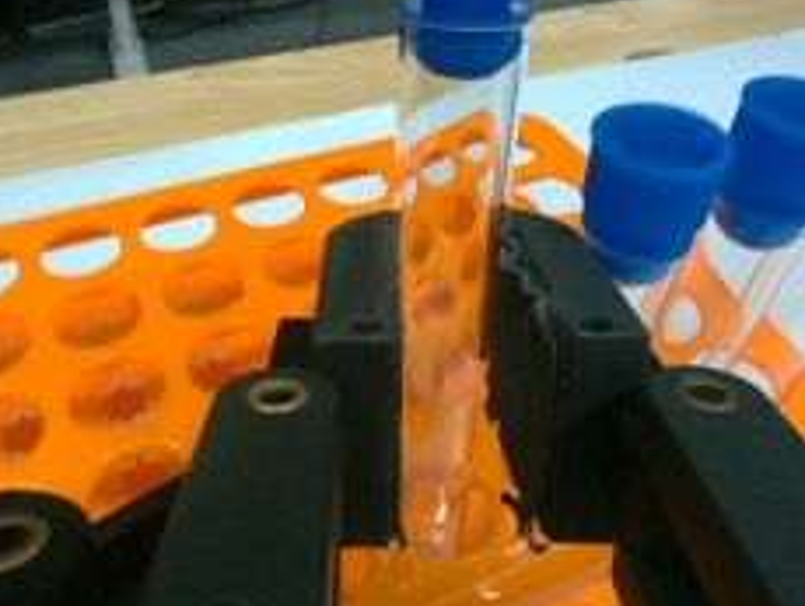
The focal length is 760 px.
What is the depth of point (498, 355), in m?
0.090
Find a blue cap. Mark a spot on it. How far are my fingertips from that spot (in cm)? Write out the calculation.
Where the fingertips would meet: at (439, 303), depth ≈ 11.4 cm
Blue cap: at (659, 152), depth ≈ 9.2 cm
Ahead = object depth - fingertip depth = 9.2 - 11.4 = -2.2 cm
Right of the fingertips ≈ 2.5 cm
Down from the fingertips ≈ -2.0 cm
Distance = √(ahead² + right² + down²) = √((-2.2)² + 2.5² + (-2.0)²) = 3.9 cm
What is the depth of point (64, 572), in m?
0.057
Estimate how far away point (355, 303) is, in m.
0.083
